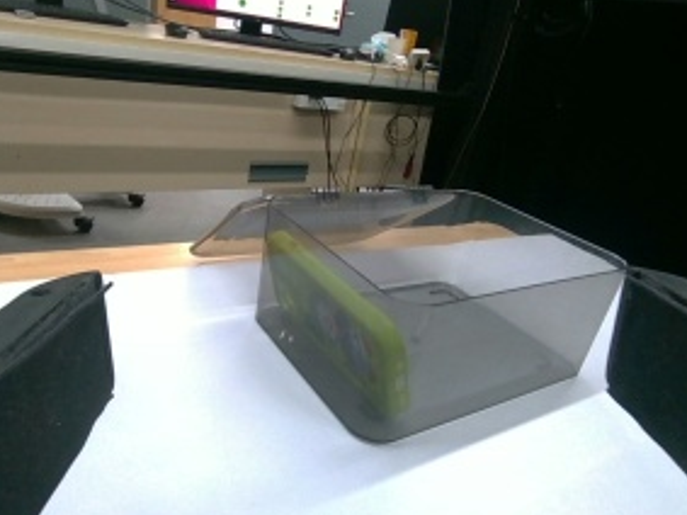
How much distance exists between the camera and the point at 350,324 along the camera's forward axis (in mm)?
308

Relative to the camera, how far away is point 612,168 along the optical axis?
147.4 cm

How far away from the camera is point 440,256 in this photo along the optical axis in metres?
0.54

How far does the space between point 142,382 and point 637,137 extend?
4.736 feet

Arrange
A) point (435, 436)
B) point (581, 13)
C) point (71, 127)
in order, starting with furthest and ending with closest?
point (581, 13), point (71, 127), point (435, 436)

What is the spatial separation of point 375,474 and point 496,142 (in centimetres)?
146.8

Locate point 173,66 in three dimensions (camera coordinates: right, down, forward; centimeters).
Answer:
(-34.9, -39.1, 105.4)

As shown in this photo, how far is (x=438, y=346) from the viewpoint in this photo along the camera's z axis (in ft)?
0.99

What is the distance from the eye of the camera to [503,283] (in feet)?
1.64

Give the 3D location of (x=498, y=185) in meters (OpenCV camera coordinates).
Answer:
(0.491, -0.228, 1.718)

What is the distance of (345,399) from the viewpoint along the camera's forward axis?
1.054 feet

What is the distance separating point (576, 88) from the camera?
60.73 inches

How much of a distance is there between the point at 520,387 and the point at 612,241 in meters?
1.27

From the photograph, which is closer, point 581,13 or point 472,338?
point 472,338

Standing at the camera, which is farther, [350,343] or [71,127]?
[71,127]

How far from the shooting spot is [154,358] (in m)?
0.35

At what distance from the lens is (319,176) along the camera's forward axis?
177.6cm

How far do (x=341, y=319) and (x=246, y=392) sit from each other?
0.270 ft

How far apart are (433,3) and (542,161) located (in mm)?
802

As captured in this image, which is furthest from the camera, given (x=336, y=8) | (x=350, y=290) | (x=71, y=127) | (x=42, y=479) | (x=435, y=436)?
(x=336, y=8)

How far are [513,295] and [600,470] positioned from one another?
0.411 ft

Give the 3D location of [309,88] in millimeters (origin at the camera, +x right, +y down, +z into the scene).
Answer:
(-82, -401, 1247)

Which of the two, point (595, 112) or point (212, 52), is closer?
point (212, 52)
